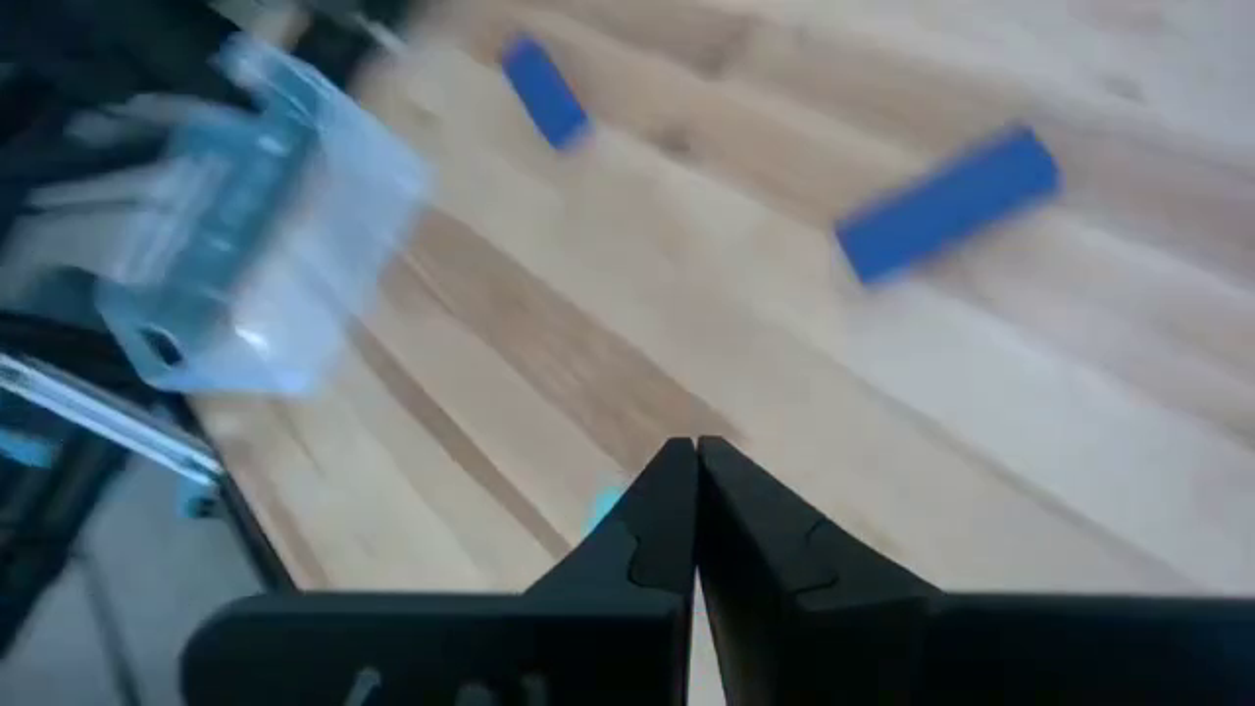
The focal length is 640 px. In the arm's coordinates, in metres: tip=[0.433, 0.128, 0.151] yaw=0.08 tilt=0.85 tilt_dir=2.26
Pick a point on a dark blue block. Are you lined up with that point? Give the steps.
Dark blue block: pixel (1004, 175)
Going straight down, the gripper lands at: (890, 513)
Error right in the picture ≈ 0.055 m
Error up in the picture ≈ 0.115 m
Picture right, in the arm's axes = (cos(yaw), sin(yaw)) = (cos(0.08), sin(0.08)) = (0.997, 0.080)
Picture up, in the arm's axes = (-sin(yaw), cos(yaw)) = (-0.080, 0.997)
Move = error right * picture right + error up * picture up = 0.055 * (0.997, 0.080) + 0.115 * (-0.080, 0.997) = (0.046, 0.119) m
Target = tip + move = (0.433, 0.128) + (0.046, 0.119) = (0.479, 0.247) m
Distance to move = sqrt(0.046^2 + 0.119^2) = 0.128 m
Lined up (within 0.02 m)? 0.128 >= 0.02, so no
